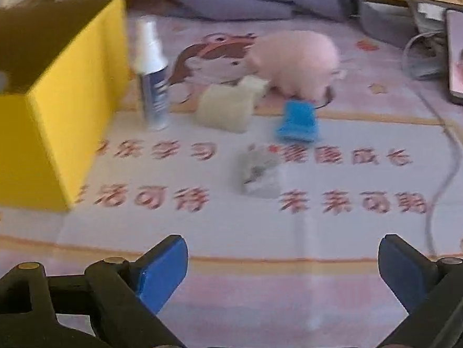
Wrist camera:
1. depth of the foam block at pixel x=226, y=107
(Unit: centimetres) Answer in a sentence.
The foam block at pixel x=226, y=107 is at a depth of 38.9 cm.
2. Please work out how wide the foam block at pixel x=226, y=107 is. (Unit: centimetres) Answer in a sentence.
Measured across, the foam block at pixel x=226, y=107 comes to 5.8 cm.
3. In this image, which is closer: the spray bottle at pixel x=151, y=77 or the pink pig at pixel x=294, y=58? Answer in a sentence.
Of the spray bottle at pixel x=151, y=77 and the pink pig at pixel x=294, y=58, nearest the camera position is the spray bottle.
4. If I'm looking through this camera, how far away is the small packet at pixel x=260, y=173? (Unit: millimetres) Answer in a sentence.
Relative to the camera, the small packet at pixel x=260, y=173 sits at a depth of 338 mm.
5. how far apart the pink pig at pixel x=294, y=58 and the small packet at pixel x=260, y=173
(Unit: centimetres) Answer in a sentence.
The distance from the pink pig at pixel x=294, y=58 to the small packet at pixel x=260, y=173 is 15.0 cm.
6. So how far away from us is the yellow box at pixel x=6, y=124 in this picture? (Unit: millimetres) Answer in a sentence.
The distance from the camera to the yellow box at pixel x=6, y=124 is 230 mm.
